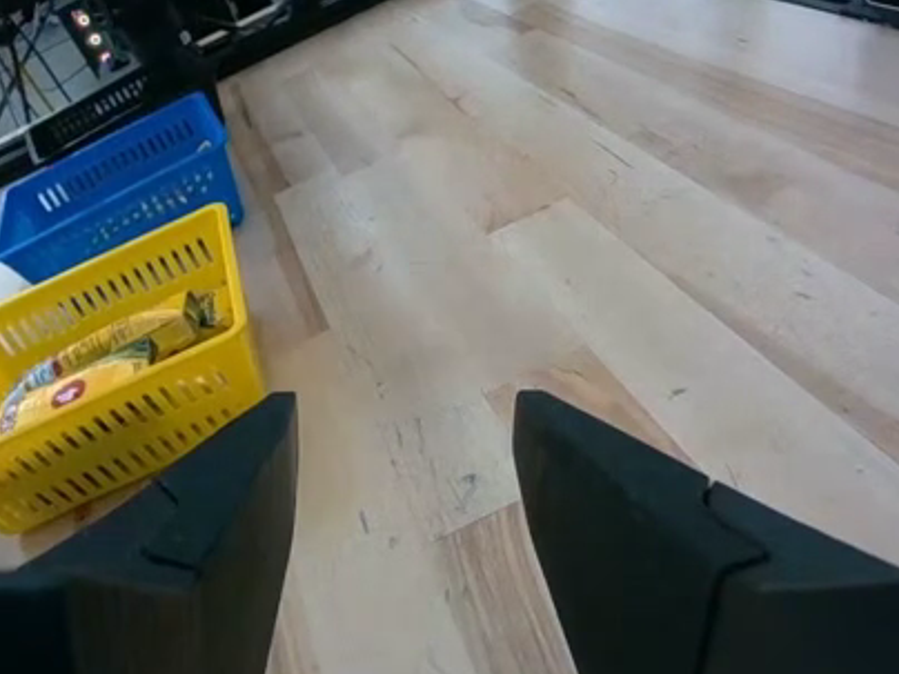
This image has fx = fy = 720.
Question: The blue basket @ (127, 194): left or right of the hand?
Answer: Left

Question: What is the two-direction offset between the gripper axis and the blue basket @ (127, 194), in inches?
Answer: 5.3 inches left, then 1.3 inches down

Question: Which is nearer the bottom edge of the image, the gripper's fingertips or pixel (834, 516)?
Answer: Pixel (834, 516)

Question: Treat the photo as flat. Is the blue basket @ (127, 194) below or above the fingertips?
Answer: Above

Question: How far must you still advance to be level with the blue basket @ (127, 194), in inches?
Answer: About 12.2 inches

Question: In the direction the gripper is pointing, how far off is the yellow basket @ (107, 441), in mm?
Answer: About 151 millimetres

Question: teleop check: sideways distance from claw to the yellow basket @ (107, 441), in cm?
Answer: 10.5 centimetres left

